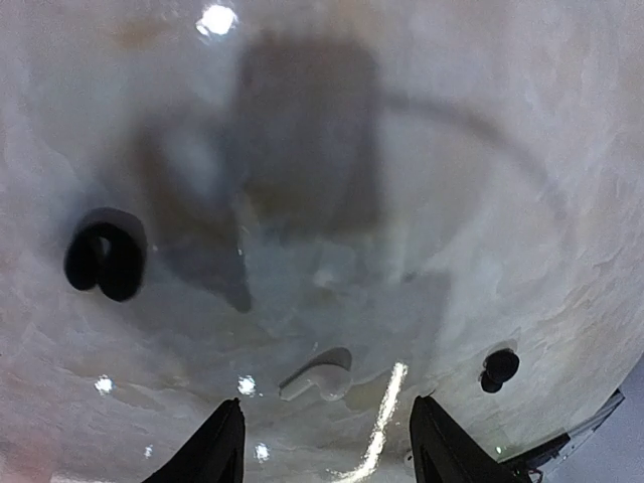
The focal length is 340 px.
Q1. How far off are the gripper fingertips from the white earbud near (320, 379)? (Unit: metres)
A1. 0.05 m

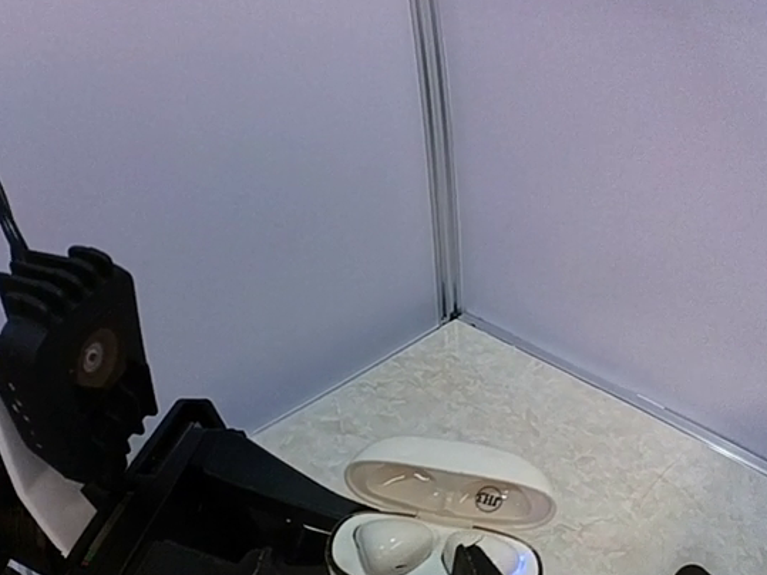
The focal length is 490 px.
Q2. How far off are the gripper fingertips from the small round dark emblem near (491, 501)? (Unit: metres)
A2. 0.04 m

